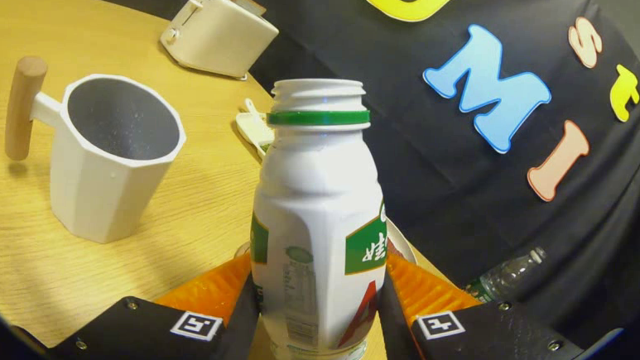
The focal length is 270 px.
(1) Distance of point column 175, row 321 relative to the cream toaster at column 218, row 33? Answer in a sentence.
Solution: The segment joining the cream toaster at column 218, row 33 and point column 175, row 321 has a length of 22.4 inches.
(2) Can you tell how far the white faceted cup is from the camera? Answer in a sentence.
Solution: The camera's distance to the white faceted cup comes out to 3.9 inches.
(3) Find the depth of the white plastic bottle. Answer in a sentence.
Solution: From the viewpoint of this photo, the white plastic bottle is 3.6 inches away.
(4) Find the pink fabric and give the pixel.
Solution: I can't spot any pink fabric.
